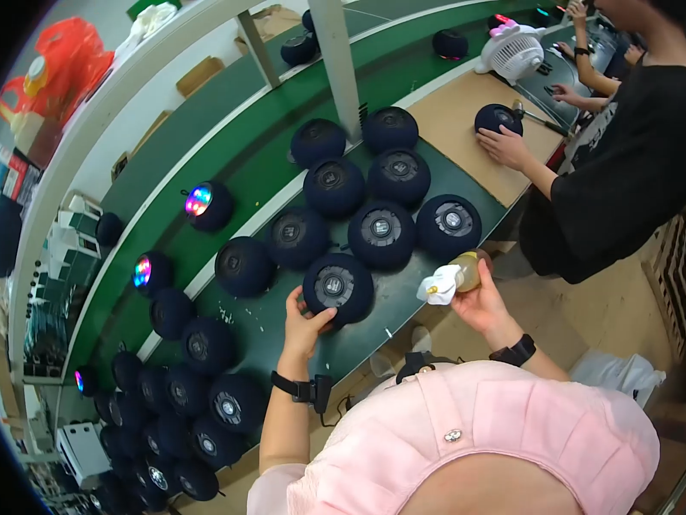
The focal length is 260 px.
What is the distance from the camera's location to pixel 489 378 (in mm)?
218

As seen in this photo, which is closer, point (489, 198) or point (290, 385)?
point (290, 385)

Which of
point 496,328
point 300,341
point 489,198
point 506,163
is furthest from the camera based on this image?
point 489,198

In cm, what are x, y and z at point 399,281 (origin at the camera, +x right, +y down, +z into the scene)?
(11.9, 5.1, 55.0)

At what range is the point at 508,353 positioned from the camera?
31.5cm

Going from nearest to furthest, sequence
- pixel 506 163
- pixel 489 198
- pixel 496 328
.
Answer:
pixel 496 328
pixel 506 163
pixel 489 198

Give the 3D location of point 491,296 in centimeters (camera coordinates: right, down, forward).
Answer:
(24.0, 6.3, 37.6)

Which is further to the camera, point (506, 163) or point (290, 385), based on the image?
point (506, 163)

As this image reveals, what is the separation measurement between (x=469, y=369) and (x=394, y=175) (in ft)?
1.284

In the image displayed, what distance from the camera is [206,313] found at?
60.7cm

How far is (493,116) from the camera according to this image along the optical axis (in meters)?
0.515

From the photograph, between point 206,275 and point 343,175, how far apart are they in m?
0.426

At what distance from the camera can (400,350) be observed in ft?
3.963

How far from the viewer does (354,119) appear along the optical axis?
0.569 m

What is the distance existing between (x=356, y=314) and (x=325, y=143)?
0.402 m

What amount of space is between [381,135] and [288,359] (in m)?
0.495

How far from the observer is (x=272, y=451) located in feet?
1.034

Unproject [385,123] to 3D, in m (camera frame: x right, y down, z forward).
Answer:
(0.092, -0.311, 0.548)

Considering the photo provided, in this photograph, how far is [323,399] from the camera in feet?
1.346

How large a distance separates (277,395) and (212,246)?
45.3 cm

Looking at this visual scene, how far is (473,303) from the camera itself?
0.413 m

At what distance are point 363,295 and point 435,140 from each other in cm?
43.2
